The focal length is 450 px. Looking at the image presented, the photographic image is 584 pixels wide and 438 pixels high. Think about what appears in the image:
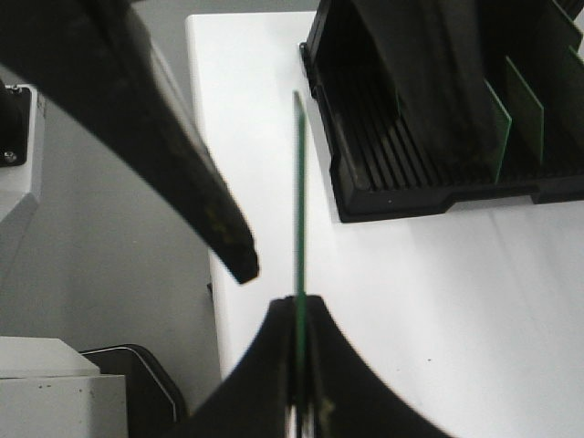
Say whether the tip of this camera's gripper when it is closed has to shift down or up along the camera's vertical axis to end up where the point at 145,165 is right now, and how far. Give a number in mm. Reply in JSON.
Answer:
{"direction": "up", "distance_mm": 39}

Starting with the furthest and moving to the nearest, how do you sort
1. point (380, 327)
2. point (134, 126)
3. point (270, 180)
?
point (270, 180)
point (380, 327)
point (134, 126)

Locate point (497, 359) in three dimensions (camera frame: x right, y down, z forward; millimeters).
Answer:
(144, 107, 322)

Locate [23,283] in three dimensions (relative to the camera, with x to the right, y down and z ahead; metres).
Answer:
(-0.624, 0.169, 1.033)

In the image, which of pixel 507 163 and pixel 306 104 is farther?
pixel 306 104

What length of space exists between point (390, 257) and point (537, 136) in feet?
0.49

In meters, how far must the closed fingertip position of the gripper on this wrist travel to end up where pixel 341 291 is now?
0.22

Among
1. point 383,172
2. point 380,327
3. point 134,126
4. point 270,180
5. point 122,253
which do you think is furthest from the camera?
point 122,253

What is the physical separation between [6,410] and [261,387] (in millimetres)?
573

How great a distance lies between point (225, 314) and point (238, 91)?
208 mm

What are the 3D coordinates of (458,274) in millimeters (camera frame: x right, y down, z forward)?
(127, 50, 350)

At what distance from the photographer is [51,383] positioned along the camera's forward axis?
1.953 feet

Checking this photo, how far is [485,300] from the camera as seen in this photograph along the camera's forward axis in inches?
13.47

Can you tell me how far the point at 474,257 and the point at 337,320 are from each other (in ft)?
0.41

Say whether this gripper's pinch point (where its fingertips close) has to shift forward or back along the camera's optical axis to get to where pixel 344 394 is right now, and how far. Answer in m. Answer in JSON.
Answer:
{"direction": "back", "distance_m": 0.045}

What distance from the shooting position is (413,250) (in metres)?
0.36

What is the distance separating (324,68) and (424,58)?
0.33m

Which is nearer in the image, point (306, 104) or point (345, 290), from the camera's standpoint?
point (345, 290)

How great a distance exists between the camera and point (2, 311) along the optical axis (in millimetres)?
999

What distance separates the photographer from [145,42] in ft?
0.26

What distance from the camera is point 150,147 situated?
74 millimetres

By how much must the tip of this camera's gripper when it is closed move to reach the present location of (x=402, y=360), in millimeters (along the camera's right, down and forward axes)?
(74, 74, 197)

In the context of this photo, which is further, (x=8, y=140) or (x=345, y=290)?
(x=8, y=140)

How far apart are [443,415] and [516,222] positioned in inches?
6.77

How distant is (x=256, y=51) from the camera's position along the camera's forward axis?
441mm

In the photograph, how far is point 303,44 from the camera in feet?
1.45

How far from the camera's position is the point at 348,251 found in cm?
35.0
